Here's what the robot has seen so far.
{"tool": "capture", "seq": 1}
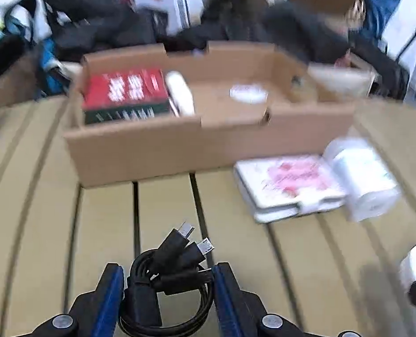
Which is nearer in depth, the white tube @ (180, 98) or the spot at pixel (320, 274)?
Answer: The spot at pixel (320, 274).
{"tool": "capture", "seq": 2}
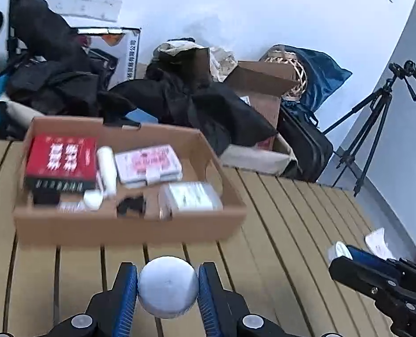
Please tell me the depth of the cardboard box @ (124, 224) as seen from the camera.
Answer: Approximately 307 millimetres.
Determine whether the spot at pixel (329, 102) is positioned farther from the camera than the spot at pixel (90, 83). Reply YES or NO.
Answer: YES.
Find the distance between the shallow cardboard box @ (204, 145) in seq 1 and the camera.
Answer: Approximately 261 millimetres.
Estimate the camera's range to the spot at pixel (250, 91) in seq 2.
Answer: Approximately 743 millimetres.
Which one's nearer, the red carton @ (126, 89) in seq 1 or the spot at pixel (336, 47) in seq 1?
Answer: The red carton @ (126, 89) in seq 1.
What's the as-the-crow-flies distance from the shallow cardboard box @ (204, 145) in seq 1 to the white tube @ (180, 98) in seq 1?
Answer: Approximately 121 millimetres.
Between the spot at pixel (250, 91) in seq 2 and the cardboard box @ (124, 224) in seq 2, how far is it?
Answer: Approximately 563 millimetres.
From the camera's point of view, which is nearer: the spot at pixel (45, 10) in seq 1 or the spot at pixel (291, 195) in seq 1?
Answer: The spot at pixel (291, 195) in seq 1.
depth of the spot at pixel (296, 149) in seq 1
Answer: Approximately 300 millimetres.
